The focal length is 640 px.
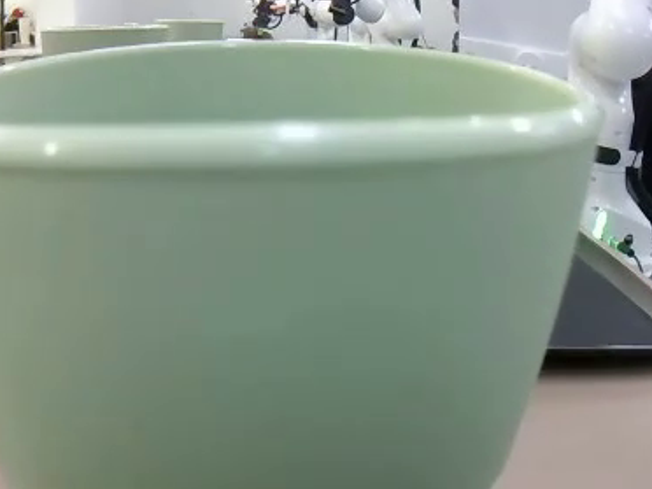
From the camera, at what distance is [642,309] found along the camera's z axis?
42.7 cm

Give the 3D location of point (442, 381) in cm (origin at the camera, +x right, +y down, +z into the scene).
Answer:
(1.1, 1.3, 5.9)

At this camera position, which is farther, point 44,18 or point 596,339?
point 44,18

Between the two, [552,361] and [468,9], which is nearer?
[552,361]

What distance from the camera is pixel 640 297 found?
1.446ft

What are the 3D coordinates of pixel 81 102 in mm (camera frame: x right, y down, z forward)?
(-39, -24, 98)

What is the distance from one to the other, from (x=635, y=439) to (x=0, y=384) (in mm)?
307

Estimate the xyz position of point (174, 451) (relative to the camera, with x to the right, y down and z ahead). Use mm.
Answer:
(-14, 19, 55)

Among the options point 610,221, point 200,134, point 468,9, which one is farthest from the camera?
point 468,9

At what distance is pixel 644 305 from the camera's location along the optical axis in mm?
431

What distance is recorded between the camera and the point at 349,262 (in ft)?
0.164

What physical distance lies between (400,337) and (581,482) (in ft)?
0.797

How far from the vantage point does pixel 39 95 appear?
0.091 metres

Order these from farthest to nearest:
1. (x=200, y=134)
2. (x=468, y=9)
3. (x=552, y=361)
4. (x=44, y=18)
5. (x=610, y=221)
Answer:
(x=44, y=18) → (x=468, y=9) → (x=610, y=221) → (x=552, y=361) → (x=200, y=134)

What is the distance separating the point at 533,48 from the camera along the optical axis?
2.342 m

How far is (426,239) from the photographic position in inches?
2.02

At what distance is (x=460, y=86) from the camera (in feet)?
0.320

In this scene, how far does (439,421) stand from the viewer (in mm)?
61

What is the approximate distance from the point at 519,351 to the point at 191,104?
0.239 feet

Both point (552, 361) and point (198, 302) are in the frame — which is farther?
point (552, 361)

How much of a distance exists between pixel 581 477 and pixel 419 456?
23.2 centimetres
